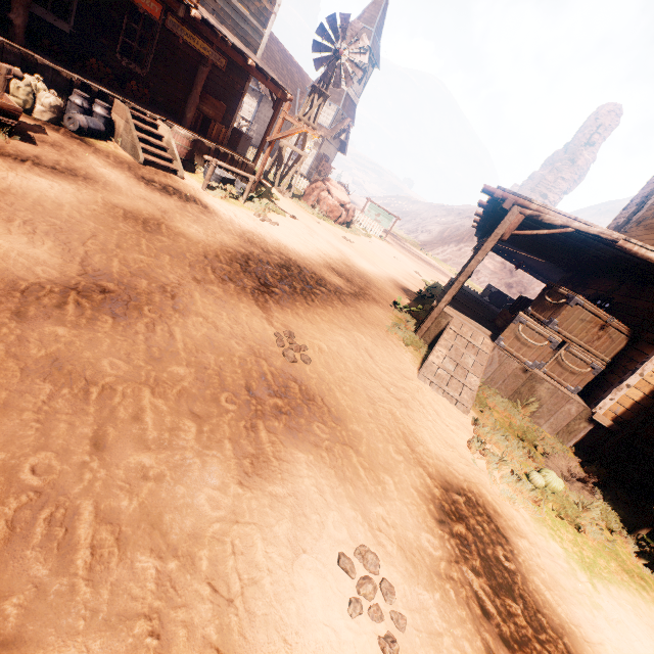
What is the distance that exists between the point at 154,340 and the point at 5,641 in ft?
7.37

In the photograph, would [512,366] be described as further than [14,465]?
Yes

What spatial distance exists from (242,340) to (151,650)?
2.86 metres

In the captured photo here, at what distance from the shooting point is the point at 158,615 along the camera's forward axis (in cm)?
161

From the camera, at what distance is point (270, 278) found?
20.7ft

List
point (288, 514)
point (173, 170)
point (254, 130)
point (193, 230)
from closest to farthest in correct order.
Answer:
point (288, 514) → point (193, 230) → point (173, 170) → point (254, 130)

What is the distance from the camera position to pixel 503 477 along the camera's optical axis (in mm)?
4426

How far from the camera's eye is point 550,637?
2752 mm

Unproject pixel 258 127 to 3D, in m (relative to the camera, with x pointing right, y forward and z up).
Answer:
(-6.48, 30.72, 18.77)

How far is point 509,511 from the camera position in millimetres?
3967

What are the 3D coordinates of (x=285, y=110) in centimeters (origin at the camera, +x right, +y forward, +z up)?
(-141, 1116, 738)

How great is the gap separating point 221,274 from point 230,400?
2.84 metres

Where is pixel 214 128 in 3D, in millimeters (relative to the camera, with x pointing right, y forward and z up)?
(-3976, 11516, 6999)

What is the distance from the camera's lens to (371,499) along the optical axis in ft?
9.76

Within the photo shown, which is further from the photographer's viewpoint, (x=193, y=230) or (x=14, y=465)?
(x=193, y=230)

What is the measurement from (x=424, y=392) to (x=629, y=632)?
3.32 m

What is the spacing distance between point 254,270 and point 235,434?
13.3 ft

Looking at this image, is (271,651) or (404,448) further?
(404,448)

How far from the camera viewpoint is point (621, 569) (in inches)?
166

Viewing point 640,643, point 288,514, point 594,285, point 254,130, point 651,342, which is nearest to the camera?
point 288,514

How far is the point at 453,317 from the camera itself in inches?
301

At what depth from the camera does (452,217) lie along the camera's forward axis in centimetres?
6906

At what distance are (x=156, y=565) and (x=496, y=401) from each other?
6779 millimetres
